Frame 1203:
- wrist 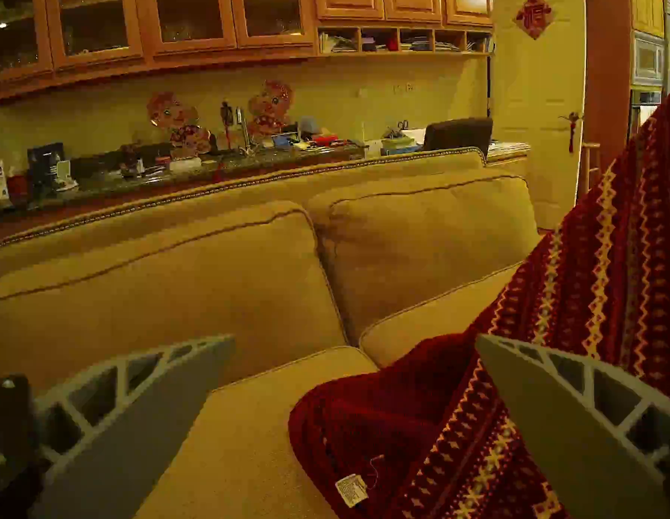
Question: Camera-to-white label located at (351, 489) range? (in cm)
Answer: 36.9cm.

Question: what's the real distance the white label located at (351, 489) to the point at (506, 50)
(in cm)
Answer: 308.5cm.

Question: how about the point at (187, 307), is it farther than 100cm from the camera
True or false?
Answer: False.

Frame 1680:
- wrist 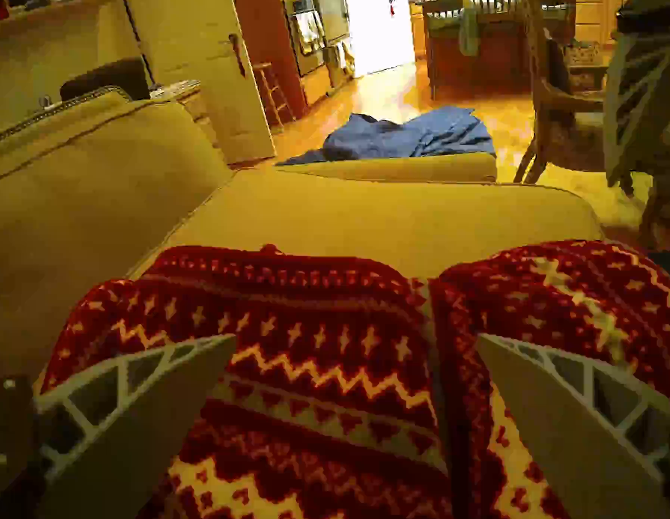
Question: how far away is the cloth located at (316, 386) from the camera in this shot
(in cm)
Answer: 17.8cm.

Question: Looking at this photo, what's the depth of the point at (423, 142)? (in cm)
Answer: 239.5cm.

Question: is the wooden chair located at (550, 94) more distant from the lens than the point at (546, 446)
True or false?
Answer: True.

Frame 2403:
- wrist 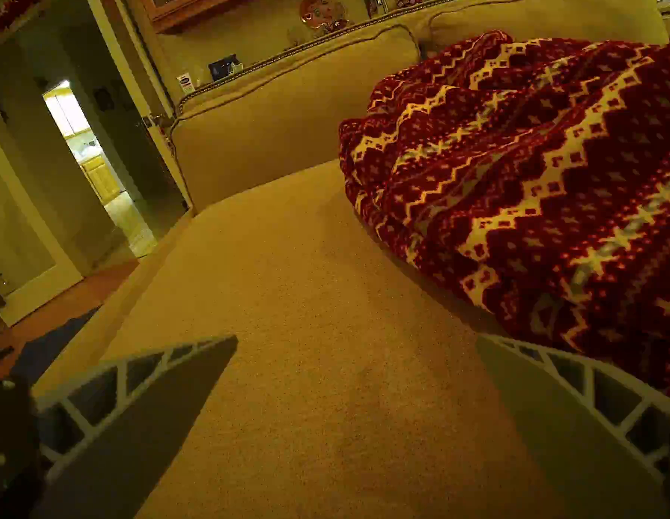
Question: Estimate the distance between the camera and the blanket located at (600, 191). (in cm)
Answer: 21.8cm.

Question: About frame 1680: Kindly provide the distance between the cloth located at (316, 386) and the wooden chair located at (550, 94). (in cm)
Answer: 136.3cm.

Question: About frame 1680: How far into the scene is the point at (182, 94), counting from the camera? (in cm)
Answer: 203.2cm.

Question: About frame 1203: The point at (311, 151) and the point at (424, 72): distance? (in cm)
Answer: 132.0cm.

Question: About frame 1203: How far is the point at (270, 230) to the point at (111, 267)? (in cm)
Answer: 29.0cm.

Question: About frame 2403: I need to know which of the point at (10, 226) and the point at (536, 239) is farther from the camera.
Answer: The point at (10, 226).

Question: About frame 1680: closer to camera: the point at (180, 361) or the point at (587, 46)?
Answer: The point at (180, 361).

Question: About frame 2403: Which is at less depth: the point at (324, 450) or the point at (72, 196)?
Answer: The point at (324, 450).

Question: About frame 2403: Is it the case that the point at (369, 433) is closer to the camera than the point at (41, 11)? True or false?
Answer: True.

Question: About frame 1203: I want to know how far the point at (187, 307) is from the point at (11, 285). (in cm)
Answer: 33.0cm.

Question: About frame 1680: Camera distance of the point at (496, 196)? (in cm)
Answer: 56.9cm.

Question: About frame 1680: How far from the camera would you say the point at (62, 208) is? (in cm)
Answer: 50.4cm.

